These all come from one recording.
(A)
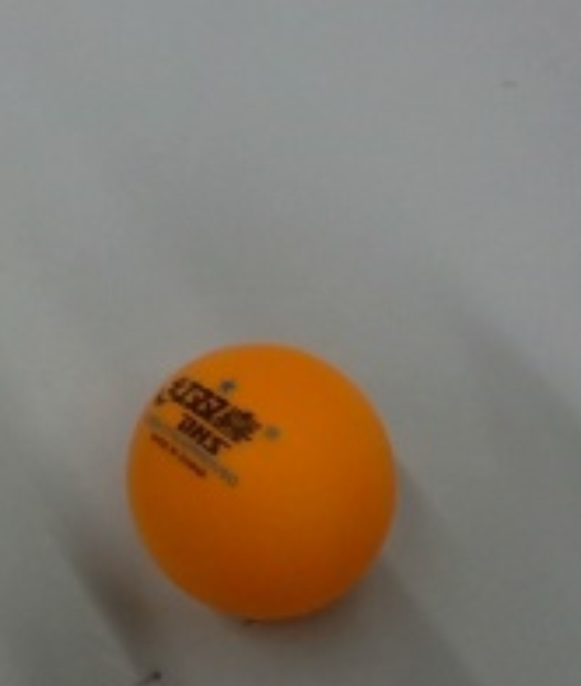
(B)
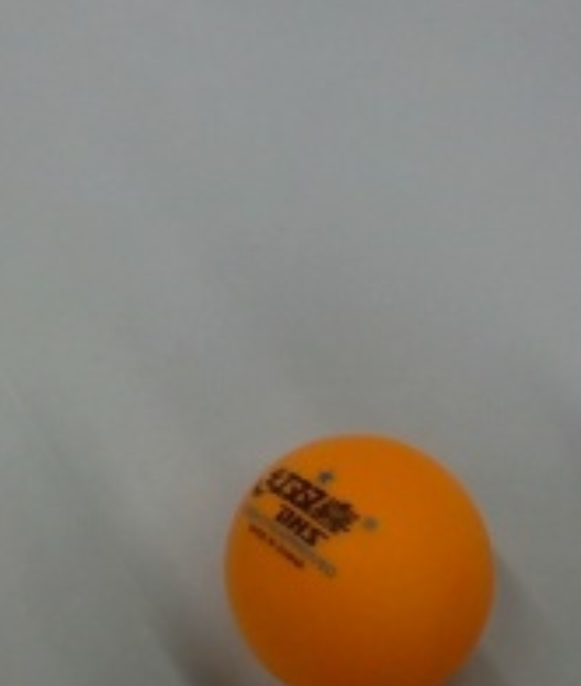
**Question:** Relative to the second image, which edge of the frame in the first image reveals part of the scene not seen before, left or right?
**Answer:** right

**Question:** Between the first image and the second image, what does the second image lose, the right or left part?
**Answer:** right

